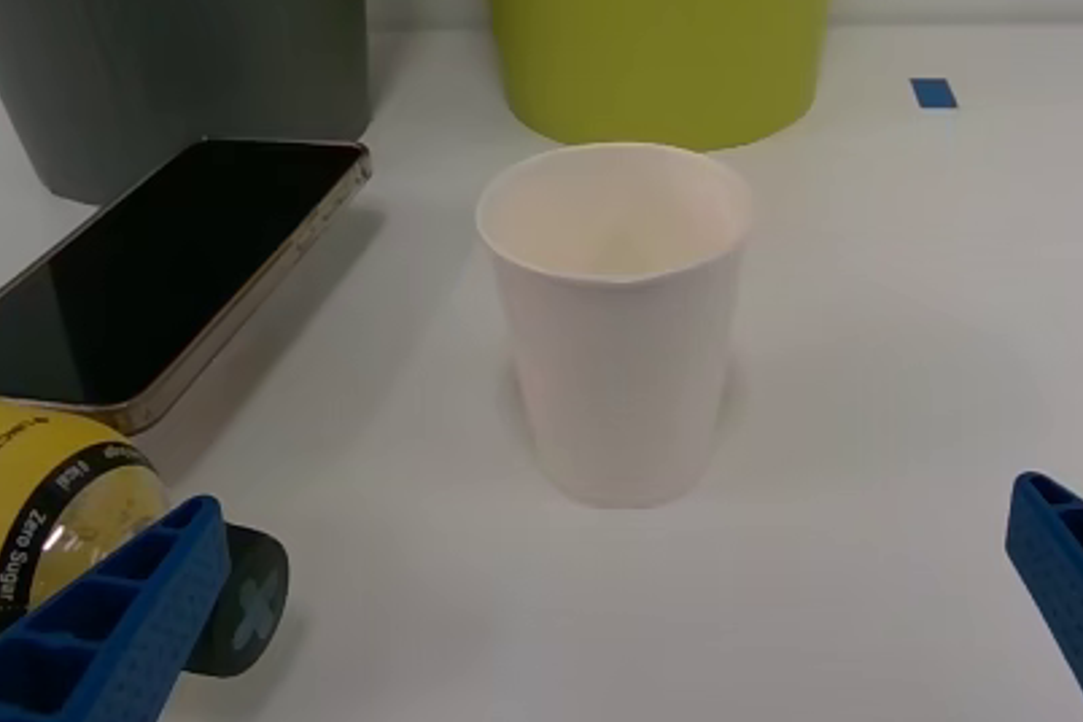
- For a narrow frame that holds only half the photo, left or right, which half should go in so the black smartphone is included? Format: JSON
- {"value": "left"}
- Would the black smartphone be on the left or right hand side of a person facing the camera head-on? Format: JSON
- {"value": "right"}
